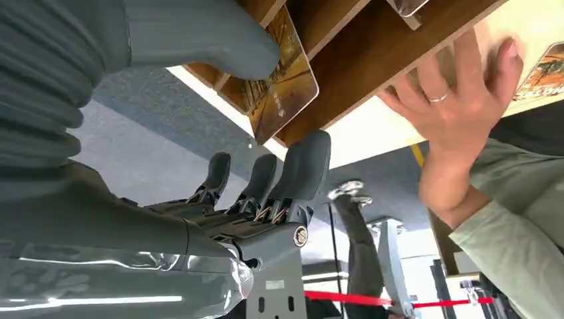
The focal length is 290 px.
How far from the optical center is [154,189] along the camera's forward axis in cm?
227.4

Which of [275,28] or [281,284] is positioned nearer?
[275,28]

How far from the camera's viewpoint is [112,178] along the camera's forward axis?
203.2cm

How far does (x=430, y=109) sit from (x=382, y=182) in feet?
7.447

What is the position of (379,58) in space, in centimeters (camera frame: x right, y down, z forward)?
(4.6, -4.9, 13.7)

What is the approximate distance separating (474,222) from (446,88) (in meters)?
0.357

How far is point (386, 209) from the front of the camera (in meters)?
3.135

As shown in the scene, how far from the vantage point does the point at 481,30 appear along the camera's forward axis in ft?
0.908

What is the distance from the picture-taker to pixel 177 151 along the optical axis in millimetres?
1797

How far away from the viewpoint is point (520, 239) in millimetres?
499

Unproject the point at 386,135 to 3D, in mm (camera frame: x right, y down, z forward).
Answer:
(149, -38, 414)

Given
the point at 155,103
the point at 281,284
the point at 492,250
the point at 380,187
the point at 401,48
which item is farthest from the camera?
the point at 380,187

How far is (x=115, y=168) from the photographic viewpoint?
6.254 ft

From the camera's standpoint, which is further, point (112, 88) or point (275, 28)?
point (112, 88)

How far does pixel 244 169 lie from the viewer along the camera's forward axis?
2.126m

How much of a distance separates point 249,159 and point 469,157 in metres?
1.668

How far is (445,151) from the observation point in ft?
1.288

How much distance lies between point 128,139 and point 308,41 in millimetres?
1737

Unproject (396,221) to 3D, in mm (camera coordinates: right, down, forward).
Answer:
(1380, 732, 3487)

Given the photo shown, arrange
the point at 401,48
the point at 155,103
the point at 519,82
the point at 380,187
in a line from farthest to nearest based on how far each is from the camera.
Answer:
the point at 380,187, the point at 155,103, the point at 519,82, the point at 401,48

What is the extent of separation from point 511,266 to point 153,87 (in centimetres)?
136.3

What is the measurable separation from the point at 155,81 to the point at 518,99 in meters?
1.270

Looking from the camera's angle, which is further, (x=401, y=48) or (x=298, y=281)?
(x=298, y=281)
